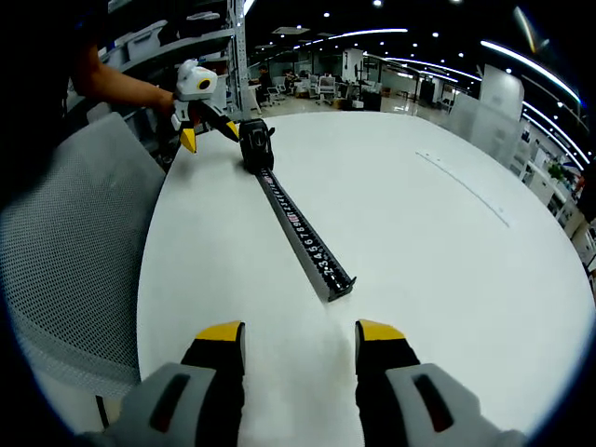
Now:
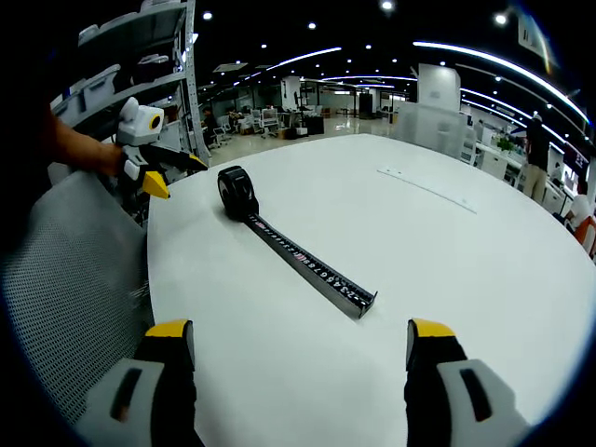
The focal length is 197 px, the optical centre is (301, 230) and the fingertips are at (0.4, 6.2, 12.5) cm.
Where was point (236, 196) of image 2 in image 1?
[250, 148]
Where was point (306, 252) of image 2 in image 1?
[301, 215]
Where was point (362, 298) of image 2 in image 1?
[338, 280]
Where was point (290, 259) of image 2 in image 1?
[282, 218]
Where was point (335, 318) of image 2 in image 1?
[303, 292]
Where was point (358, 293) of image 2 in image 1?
[336, 273]
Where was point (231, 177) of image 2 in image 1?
[249, 128]
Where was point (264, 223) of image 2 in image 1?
[273, 179]
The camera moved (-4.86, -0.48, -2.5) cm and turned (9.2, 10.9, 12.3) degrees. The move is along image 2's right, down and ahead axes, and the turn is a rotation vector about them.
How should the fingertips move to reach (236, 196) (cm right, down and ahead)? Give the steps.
In image 1: (250, 148)
Lens distortion: small
Corrected for the turn = (250, 148) rotated by (-9.2, -10.9, -12.3) degrees = (197, 195)
Disparity in x = 197 - 236 = -39 px
Pixels from centre = 197 - 301 = -104 px
Depth = (focal length * move right - pixels from centre * move ahead) / disparity = (197 * (-4.86) - (-104) * (-2.5)) / (-39) = (-957.42 - 260) / (-39) = -1217.42 / (-39) = 31.2 cm
Right of the camera: about -10.9 cm
Down from the camera: about -5.6 cm
Offset = (right, down, depth) - fingertips = (-10.9, -5.6, 31.2) - (0.4, 6.2, 12.5) = (-11.3, -11.8, 18.7) cm
Between the fingers? no
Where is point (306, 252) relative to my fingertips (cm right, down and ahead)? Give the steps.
In image 1: (301, 215)
Lens distortion: small
Corrected for the turn = (301, 215) rotated by (-9.2, -10.9, -12.3) degrees = (263, 251)
Disparity in x = 263 - 306 = -43 px
Pixels from centre = 263 - 301 = -38 px
Depth = (focal length * move right - pixels from centre * move ahead) / disparity = (197 * (-4.86) - (-38) * (-2.5)) / (-43) = (-957.42 - 95) / (-43) = -1052.42 / (-43) = 24.5 cm
Right of the camera = (x - centre x) * depth / focal length = (306 - 301) * 24.5 / 197 = 0.6 cm
Down from the camera = (y - centre y) * depth / focal length = (252 - 230) * 24.5 / 197 = 2.7 cm
Offset = (right, down, depth) - fingertips = (0.6, 2.7, 24.5) - (0.4, 6.2, 12.5) = (0.2, -3.5, 12.0) cm
Between the fingers? no
